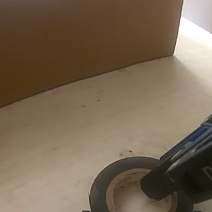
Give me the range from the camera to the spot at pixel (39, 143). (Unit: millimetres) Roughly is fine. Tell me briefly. Roughly 208 millimeters.
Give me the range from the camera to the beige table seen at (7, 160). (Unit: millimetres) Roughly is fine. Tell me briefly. Roughly 195 millimeters.
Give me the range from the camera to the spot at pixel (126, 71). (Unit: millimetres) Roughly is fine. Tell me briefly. Roughly 282 millimeters.
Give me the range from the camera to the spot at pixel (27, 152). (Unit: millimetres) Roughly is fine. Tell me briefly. Roughly 201 millimeters.
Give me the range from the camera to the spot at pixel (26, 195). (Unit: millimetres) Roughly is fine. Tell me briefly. Roughly 171 millimeters.
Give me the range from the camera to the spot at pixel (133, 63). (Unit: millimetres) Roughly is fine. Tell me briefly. Roughly 290 millimeters.
